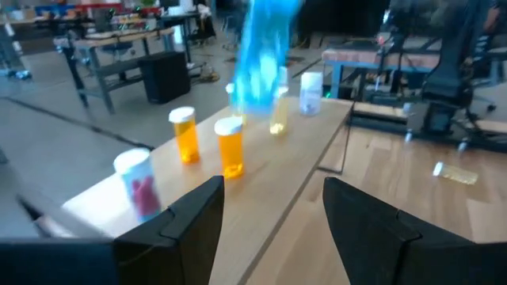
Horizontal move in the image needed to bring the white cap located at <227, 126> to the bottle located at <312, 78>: right.
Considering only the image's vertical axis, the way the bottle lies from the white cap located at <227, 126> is up.
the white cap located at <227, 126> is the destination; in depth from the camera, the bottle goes closer
